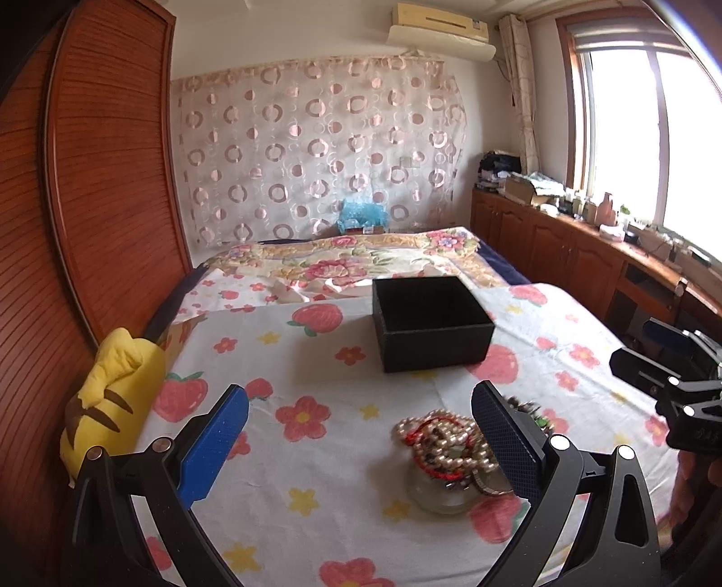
### Point x=533, y=212 is it farther from camera than point x=306, y=398? (Y/N)
Y

### quick check: point x=430, y=536 or point x=374, y=163 closer to cam? Tell me briefly.
The nearer one is point x=430, y=536.

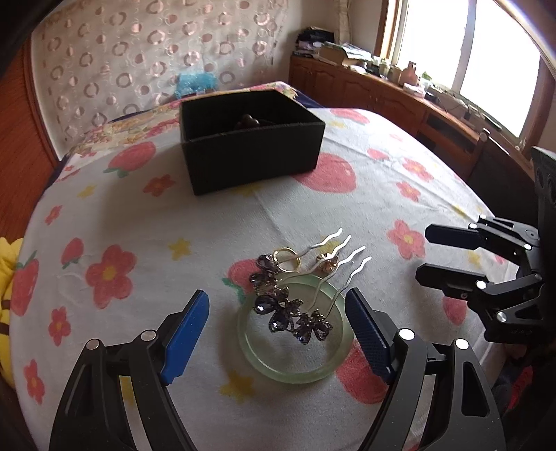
### Point x=353, y=88 is it farther from camera than point x=429, y=93? (Y/N)
Y

### quick check: point x=215, y=73 or point x=142, y=86 closer to cam? Tell me briefly.
The nearer one is point x=142, y=86.

